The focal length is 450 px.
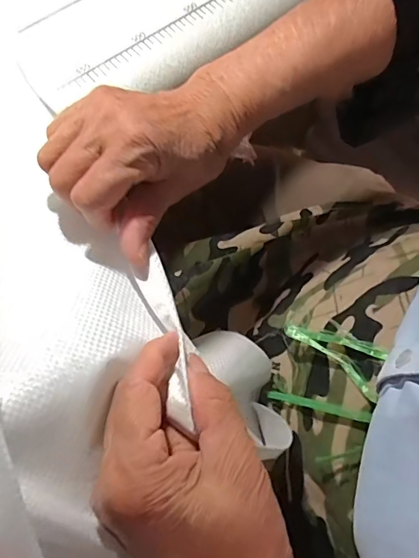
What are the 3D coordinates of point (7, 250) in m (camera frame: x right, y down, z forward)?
(-0.111, -0.016, 0.239)

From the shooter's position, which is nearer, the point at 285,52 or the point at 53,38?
the point at 285,52

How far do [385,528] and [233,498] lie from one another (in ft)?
0.249

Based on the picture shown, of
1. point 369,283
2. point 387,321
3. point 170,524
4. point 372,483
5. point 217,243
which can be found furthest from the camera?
point 217,243

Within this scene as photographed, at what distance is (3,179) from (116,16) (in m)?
0.163

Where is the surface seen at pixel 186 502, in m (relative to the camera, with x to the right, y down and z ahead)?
(-0.009, 0.082, 0.170)

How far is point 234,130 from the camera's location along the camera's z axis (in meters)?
0.270

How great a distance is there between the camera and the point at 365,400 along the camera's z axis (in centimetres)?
27.0

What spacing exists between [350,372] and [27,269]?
19.7cm

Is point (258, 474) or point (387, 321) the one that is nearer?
point (258, 474)

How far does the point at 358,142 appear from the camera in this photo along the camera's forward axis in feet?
1.130

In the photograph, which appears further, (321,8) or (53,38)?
(53,38)

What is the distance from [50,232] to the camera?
0.254m

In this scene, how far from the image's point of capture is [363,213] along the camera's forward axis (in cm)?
41.2

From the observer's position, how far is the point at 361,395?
27.2 cm

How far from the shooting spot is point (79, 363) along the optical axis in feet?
0.657

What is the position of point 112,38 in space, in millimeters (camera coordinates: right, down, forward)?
(-72, -178, 317)

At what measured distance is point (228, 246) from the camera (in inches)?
18.31

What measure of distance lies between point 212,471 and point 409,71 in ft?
0.922

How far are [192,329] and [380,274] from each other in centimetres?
19.4

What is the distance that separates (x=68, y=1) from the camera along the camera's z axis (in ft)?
1.092

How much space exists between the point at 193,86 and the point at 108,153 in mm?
82

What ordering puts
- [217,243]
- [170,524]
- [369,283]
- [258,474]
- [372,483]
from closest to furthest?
[170,524] → [258,474] → [372,483] → [369,283] → [217,243]
